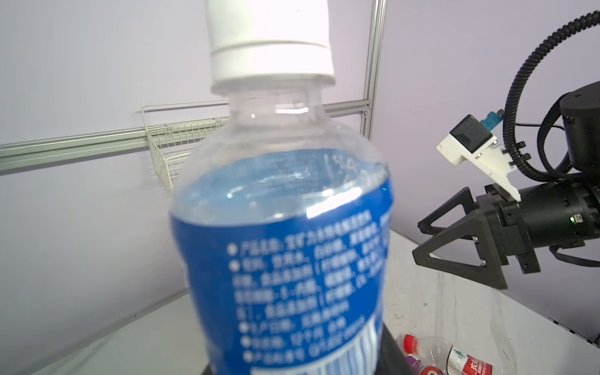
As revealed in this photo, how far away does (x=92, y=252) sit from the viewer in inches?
21.12

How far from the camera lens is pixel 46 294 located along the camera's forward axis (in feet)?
1.683

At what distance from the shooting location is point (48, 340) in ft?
1.778

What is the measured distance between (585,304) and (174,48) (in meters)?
1.068

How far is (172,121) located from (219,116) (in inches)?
3.93

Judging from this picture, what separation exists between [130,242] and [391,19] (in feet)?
3.005

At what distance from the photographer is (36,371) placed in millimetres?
512

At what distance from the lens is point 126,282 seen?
59.9cm

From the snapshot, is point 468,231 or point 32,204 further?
point 32,204

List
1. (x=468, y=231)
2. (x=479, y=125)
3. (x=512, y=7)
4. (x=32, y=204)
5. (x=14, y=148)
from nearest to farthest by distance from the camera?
(x=468, y=231) < (x=479, y=125) < (x=14, y=148) < (x=32, y=204) < (x=512, y=7)

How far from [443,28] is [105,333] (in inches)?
43.34

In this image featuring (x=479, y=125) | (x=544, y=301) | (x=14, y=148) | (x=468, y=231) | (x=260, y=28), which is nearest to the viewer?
(x=260, y=28)

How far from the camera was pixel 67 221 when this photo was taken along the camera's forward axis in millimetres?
493

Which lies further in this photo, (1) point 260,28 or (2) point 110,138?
(2) point 110,138

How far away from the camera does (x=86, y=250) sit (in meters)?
0.529

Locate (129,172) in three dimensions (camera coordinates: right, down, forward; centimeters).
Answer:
(-34.5, -2.8, 52.5)

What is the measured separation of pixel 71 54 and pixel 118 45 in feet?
0.221

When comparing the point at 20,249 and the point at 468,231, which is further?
the point at 20,249

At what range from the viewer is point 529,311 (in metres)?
0.610

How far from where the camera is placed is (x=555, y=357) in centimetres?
51.6

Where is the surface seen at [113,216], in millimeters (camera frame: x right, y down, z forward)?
(-382, 55, 537)

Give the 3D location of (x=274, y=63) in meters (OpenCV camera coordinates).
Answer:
(-0.005, -0.025, 0.054)

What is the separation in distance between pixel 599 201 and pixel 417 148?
2.087 ft
